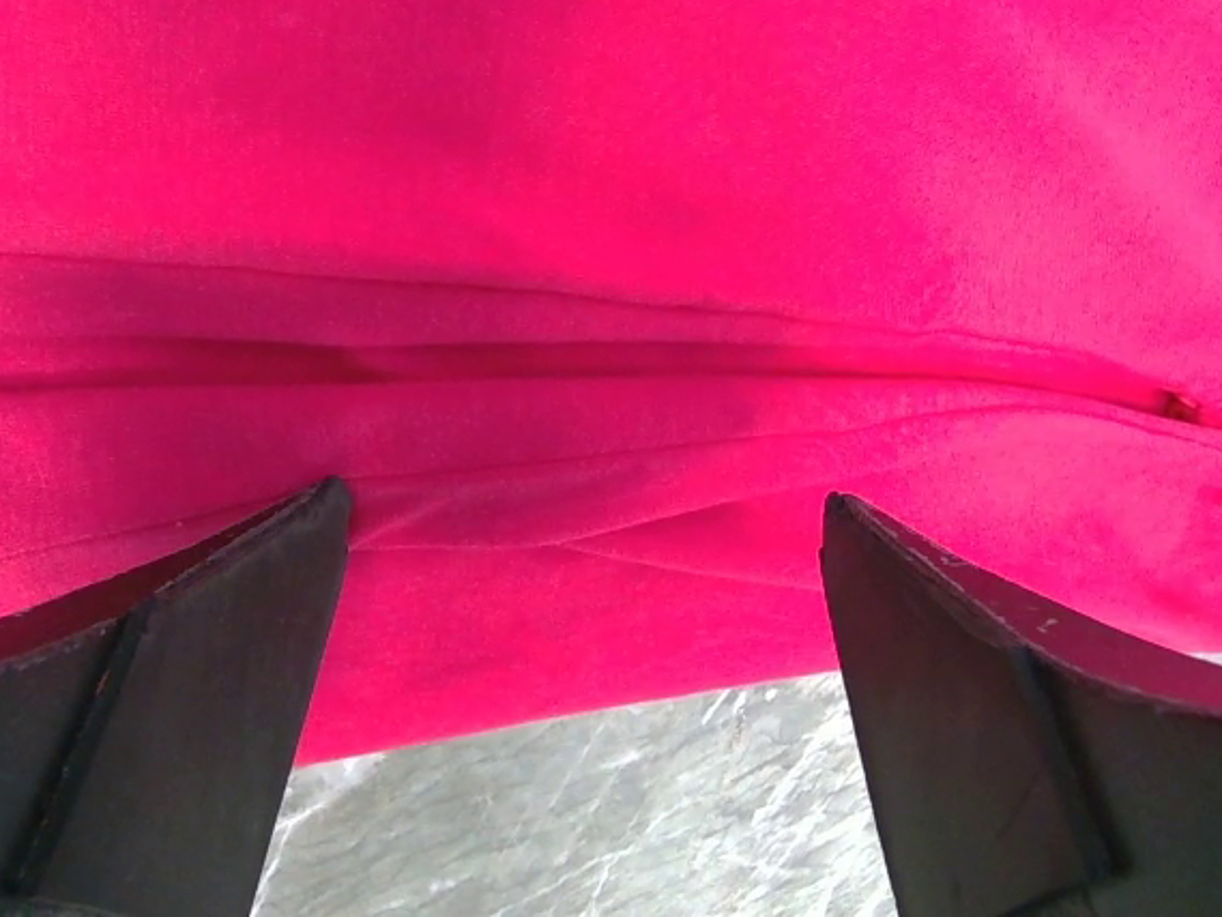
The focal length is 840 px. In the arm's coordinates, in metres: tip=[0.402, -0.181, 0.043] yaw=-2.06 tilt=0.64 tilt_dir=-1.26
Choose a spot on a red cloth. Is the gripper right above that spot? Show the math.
Red cloth: at (615, 224)
Spot straight below the gripper: (547, 467)
Error right in the image ≈ 0.016 m
Error up in the image ≈ 0.045 m
Image right, in the arm's axes = (cos(yaw), sin(yaw)) = (cos(-2.06), sin(-2.06)) = (-0.470, -0.883)
Image up, in the arm's axes = (-sin(yaw), cos(yaw)) = (0.883, -0.470)
Move = error right · image right + error up · image up = 0.016 · (-0.470, -0.883) + 0.045 · (0.883, -0.470) = (0.032, -0.035) m
New position = tip + move = (0.402, -0.181) + (0.032, -0.035) = (0.434, -0.216) m
Length of the move = √(0.032² + (-0.035)²) = 0.047 m
Lined up (within 0.02 m)? 0.047 ≥ 0.02, so no
